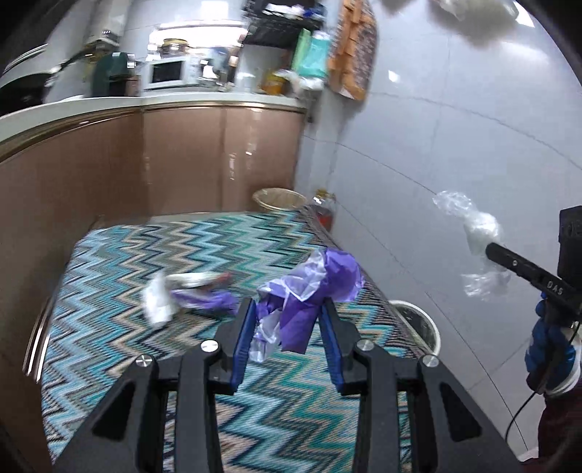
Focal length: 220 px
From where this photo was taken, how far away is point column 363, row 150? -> 923 mm
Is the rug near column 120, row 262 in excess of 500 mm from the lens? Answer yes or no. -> No
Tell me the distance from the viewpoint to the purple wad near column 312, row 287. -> 104 mm
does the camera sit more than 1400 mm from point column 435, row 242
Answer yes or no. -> No
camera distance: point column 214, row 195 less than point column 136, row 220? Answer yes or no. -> No
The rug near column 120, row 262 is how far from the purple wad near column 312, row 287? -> 405 mm
